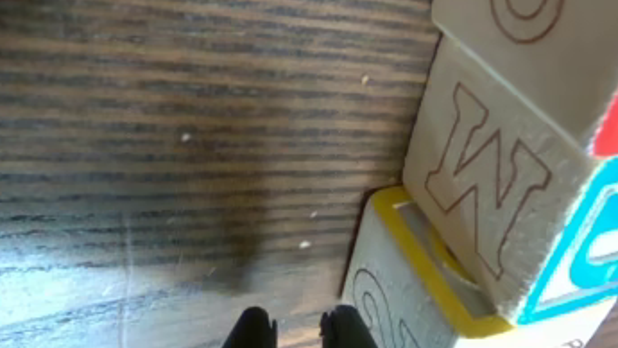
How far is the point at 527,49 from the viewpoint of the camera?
6.2 cm

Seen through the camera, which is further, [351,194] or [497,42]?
[351,194]

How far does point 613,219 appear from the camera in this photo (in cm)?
6.9

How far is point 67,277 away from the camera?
0.277 feet

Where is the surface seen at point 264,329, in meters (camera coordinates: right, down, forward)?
(-0.007, 0.022, 0.085)

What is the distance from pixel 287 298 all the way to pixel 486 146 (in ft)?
0.17

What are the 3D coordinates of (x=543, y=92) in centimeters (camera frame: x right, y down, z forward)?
(2.5, -0.9, 6.2)

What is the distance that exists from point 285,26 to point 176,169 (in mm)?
25

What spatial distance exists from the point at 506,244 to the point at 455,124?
17 millimetres

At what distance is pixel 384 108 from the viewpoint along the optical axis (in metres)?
0.09

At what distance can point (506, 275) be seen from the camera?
77 millimetres

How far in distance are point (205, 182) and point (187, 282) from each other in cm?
2.1

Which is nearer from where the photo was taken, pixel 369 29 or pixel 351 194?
pixel 369 29

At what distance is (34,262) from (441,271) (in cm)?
5.7

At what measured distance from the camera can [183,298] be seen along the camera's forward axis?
98mm

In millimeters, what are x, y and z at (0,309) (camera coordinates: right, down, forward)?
(-44, 19, 84)

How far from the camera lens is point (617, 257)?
7.6 centimetres

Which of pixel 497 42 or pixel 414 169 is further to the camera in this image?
pixel 414 169

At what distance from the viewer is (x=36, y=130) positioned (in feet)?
0.22

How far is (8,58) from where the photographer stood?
2.37 inches
